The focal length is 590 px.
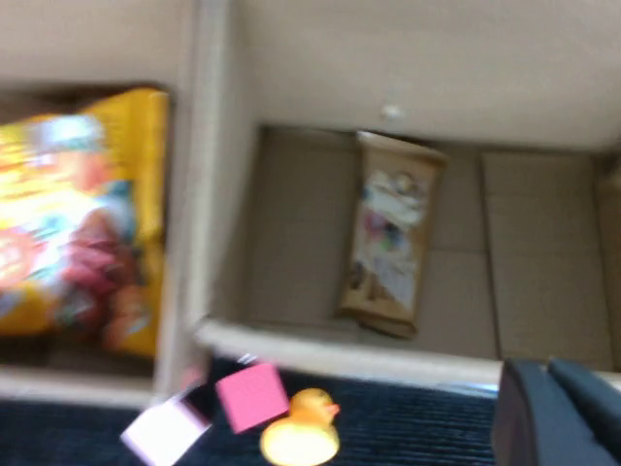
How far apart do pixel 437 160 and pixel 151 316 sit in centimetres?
24.9

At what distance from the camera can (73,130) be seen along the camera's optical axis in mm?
386

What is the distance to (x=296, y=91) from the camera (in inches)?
16.45

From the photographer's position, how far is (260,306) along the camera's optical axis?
1.454 ft

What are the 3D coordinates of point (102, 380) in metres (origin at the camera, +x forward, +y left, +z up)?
(0.318, 0.111, -0.072)

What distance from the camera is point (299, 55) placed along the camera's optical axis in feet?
1.23

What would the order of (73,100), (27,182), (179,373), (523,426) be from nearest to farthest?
(523,426) → (179,373) → (27,182) → (73,100)

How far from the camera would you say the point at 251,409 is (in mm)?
408

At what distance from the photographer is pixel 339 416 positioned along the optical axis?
17.08 inches

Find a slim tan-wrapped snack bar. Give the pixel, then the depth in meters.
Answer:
[389,234], 0.449 meters

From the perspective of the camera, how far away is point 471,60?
0.37 meters

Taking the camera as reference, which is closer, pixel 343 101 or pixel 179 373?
pixel 179 373

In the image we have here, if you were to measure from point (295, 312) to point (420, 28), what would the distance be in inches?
8.50

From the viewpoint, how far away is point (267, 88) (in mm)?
417

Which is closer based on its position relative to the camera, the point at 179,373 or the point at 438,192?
the point at 179,373

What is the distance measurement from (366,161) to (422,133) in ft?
0.17

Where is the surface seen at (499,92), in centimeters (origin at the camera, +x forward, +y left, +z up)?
(40.3, -12.9, 10.4)

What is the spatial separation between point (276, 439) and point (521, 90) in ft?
0.94
